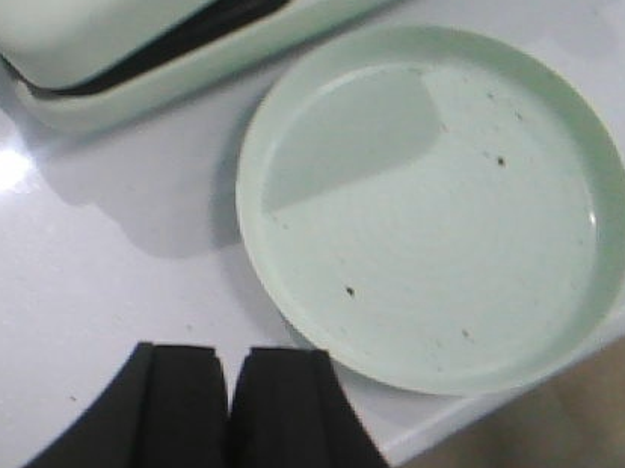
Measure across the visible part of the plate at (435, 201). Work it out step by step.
Actual span ≈ 18.5 cm
Edge pixels: (434, 27), (434, 393)
Span in pixels = 393 − 27 = 366 px
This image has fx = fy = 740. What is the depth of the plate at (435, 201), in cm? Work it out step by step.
Depth = focal length × actual span / span in pixels = 740 × 18.5 / 366 = 37.4 cm
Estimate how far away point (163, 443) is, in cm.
9.0
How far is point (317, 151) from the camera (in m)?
0.38
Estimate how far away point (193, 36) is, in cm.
33.7
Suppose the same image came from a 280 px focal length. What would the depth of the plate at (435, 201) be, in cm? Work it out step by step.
Depth = focal length × actual span / span in pixels = 280 × 18.5 / 366 = 14.2 cm
